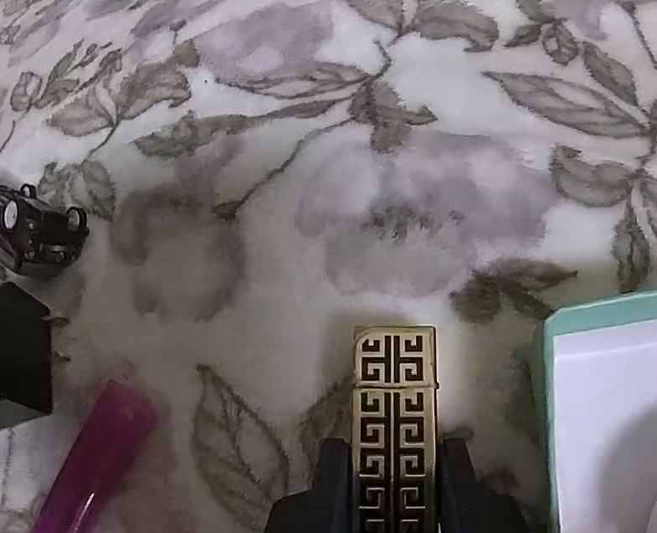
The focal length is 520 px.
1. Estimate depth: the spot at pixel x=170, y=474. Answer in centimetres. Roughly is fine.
Maybe 14 cm.
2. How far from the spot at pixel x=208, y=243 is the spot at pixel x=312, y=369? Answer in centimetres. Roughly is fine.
Around 6 cm, point to point.
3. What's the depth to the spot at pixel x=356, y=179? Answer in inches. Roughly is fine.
About 6 in from the camera.
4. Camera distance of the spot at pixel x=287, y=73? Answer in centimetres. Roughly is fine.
20 cm, roughly.
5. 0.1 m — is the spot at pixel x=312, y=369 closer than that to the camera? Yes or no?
no
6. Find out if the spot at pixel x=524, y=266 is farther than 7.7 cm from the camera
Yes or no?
yes
